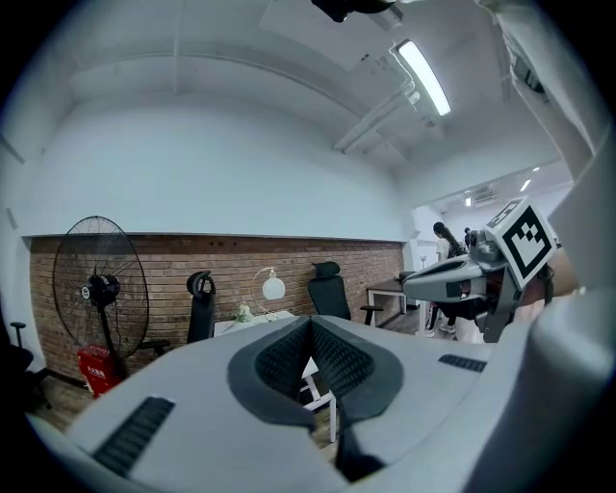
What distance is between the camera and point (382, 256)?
231.5cm

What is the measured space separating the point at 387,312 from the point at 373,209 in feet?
5.782

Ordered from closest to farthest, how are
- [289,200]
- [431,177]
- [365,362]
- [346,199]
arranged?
[365,362] → [289,200] → [346,199] → [431,177]

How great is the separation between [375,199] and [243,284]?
225.3cm

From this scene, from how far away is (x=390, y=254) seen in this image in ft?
8.154

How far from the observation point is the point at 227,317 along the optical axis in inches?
39.90

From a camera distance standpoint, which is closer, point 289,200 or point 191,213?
point 191,213

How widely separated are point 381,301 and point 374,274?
48.4 centimetres

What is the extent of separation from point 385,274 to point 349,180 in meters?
1.645

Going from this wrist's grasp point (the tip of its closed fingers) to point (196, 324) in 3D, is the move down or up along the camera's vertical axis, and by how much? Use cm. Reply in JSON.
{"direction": "down", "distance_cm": 43.8}

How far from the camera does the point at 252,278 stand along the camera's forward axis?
46.63 inches

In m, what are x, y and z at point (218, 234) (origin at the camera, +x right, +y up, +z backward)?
(-0.701, 0.087, -0.989)

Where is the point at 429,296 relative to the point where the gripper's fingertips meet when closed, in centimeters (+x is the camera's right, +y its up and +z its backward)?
(13.1, -0.6, -2.7)

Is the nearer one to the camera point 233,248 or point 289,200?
point 233,248

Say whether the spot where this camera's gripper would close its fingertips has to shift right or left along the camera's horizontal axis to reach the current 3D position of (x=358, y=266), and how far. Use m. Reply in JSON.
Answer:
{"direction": "right", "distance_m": 0.646}

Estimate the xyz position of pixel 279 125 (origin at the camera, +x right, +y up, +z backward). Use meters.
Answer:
(-0.378, 1.435, -1.413)

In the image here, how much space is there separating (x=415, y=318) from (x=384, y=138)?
3242 millimetres

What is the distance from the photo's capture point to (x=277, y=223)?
1.247 meters

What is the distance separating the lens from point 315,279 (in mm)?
1335

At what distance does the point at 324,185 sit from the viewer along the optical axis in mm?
1632

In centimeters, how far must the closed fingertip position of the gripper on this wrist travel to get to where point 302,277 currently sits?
136.9

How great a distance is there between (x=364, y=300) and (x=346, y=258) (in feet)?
2.278

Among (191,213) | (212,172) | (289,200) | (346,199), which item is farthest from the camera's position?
(346,199)

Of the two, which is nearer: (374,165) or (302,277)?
(302,277)

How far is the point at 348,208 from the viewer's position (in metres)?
1.806

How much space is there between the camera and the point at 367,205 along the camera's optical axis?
2.050 m

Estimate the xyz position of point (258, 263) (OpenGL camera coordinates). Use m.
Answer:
(-0.468, -0.155, -1.233)
